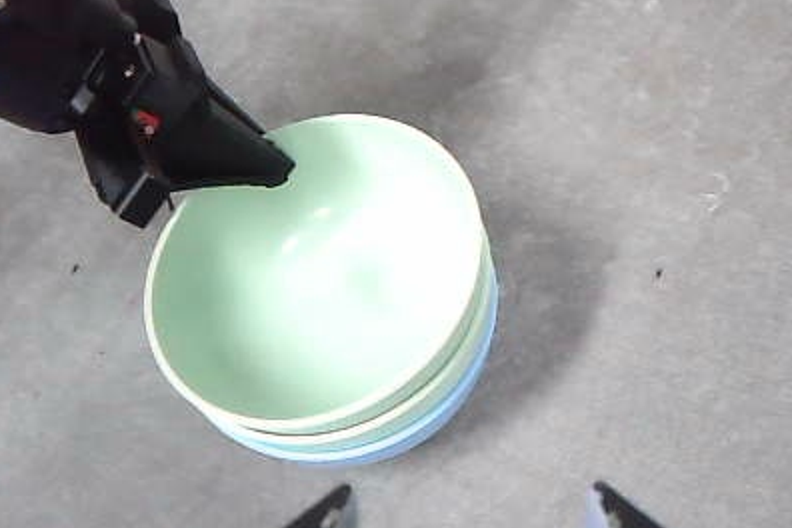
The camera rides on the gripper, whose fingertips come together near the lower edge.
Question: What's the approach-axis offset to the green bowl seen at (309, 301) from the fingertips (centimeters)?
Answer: Roughly 26.9 centimeters

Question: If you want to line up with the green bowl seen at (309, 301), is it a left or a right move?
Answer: Left

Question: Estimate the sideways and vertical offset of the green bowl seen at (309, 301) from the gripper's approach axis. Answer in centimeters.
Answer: Left 7.4 centimeters and down 6.1 centimeters

